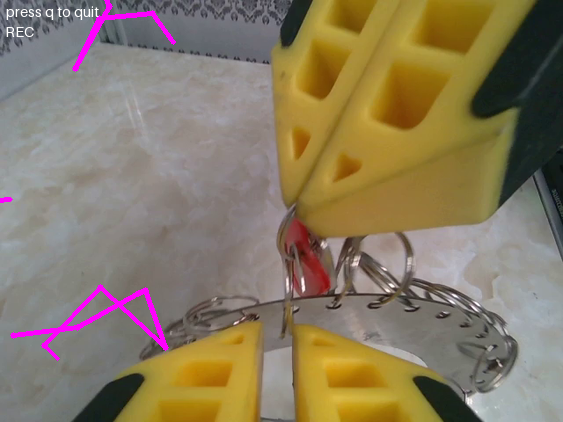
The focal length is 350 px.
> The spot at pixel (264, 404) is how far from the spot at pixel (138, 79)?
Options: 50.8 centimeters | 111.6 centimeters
50.8 centimeters
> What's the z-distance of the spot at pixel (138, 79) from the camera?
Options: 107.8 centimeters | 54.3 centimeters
54.3 centimeters
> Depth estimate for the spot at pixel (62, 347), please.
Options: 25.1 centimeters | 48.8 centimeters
25.1 centimeters
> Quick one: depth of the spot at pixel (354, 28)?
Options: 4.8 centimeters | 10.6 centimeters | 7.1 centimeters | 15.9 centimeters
7.1 centimeters
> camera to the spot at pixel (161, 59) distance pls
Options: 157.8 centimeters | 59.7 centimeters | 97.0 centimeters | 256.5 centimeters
59.7 centimeters
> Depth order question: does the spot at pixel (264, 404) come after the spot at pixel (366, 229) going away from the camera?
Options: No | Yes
Yes
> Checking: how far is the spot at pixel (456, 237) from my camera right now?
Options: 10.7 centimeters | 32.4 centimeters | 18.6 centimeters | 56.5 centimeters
32.4 centimeters
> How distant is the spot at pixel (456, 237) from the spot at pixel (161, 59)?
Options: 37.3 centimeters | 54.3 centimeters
54.3 centimeters
